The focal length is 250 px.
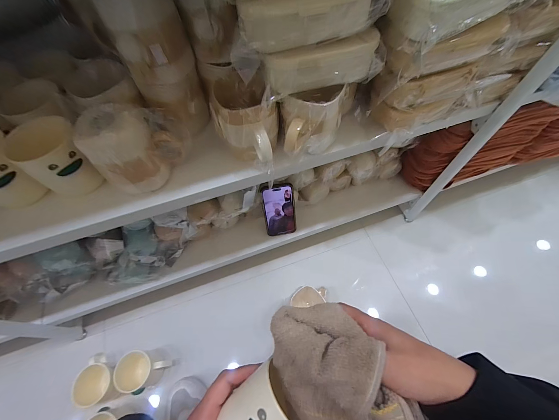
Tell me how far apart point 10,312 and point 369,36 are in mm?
854

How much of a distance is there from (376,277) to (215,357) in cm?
49.9

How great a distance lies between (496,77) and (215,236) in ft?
2.024

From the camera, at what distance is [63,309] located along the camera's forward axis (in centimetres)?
58.3

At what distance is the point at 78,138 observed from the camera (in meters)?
0.288

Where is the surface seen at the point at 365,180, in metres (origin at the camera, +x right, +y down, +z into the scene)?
(0.238, -0.080, 0.695)

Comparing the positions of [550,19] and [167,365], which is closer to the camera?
[550,19]

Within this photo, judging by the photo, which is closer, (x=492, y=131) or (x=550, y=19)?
(x=550, y=19)

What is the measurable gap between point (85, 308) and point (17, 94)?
0.443 metres

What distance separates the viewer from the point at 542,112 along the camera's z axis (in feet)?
1.646

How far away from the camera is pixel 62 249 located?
470mm

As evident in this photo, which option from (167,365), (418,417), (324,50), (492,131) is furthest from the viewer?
(167,365)

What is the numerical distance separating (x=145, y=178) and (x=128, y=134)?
0.065 m

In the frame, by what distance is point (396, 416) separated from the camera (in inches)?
7.42

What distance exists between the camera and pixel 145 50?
28.8cm

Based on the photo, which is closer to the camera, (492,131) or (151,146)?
(151,146)

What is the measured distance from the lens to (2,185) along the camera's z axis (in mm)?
318

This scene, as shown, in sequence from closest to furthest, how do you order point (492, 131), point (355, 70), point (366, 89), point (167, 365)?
point (355, 70) < point (366, 89) < point (492, 131) < point (167, 365)

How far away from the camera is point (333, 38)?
0.260 m

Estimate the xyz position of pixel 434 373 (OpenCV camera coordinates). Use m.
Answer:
(0.122, 0.128, 0.198)

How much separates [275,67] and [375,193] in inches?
21.53

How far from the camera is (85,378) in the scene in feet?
1.838

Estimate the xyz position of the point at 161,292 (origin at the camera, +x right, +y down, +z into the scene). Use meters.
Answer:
(-0.330, 0.230, 0.698)
